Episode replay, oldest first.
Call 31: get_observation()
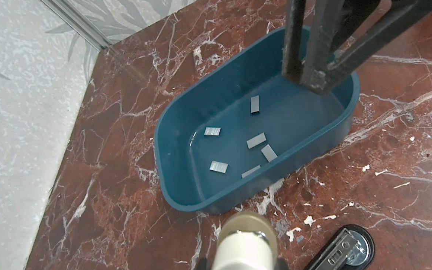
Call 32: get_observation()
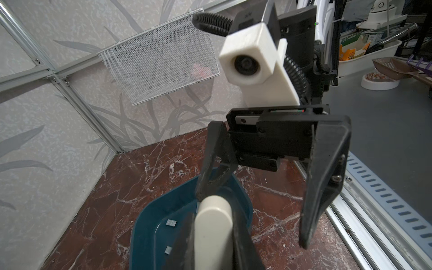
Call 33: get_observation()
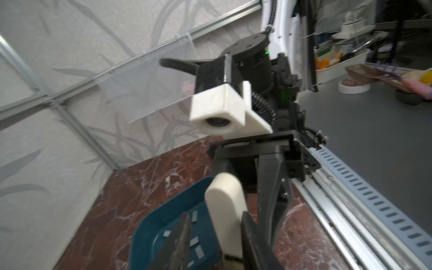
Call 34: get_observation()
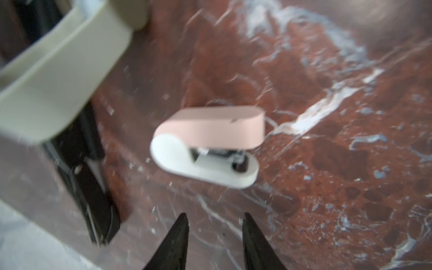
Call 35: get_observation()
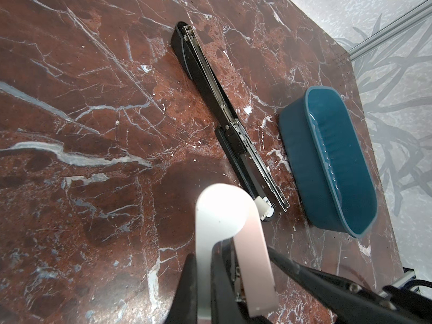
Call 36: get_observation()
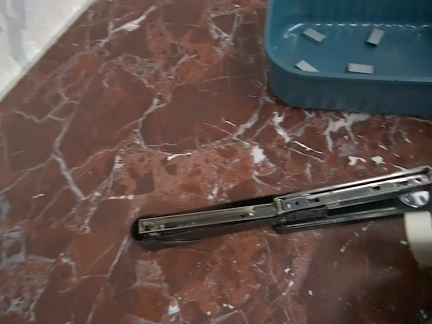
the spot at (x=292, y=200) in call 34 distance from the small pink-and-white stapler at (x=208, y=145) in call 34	8.5 centimeters.
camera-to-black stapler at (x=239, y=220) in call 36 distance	28.6 centimeters.
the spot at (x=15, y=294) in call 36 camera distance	29.5 centimeters.
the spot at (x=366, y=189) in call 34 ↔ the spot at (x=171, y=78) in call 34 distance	14.3 centimeters.
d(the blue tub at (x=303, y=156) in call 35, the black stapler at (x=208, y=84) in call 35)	19.6 centimeters.
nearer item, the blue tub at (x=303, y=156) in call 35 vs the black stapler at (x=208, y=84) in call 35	The black stapler.
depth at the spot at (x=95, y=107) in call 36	40.7 centimeters.
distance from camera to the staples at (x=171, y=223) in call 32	37.3 centimeters.
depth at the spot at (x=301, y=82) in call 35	45.5 centimeters.
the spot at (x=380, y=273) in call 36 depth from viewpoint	27.7 centimeters.
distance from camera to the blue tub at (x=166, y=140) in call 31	35.8 centimeters.
